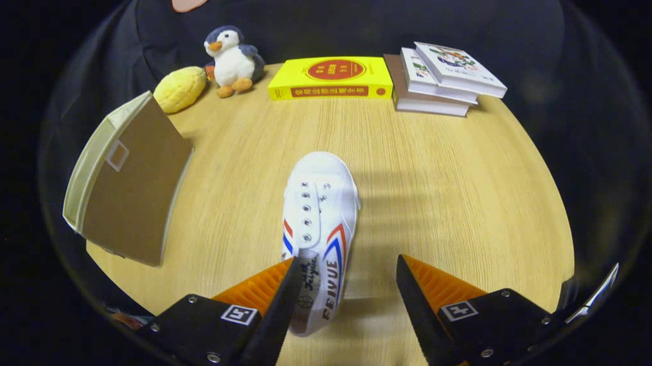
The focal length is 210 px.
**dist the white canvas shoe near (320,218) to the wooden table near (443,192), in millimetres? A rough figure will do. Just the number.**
175

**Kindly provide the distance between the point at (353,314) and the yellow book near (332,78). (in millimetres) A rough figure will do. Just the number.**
452

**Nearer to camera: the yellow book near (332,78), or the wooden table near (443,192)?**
wooden table

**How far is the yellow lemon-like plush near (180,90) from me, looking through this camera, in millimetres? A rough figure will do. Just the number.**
403

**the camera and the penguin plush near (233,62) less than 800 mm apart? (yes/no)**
yes

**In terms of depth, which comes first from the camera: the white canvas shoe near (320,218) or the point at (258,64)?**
white canvas shoe near (320,218)

